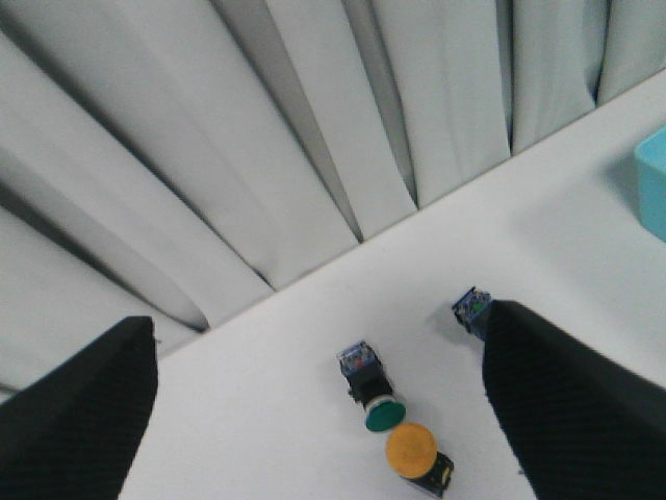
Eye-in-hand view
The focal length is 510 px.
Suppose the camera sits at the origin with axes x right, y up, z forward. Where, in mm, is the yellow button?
57, -162, 382
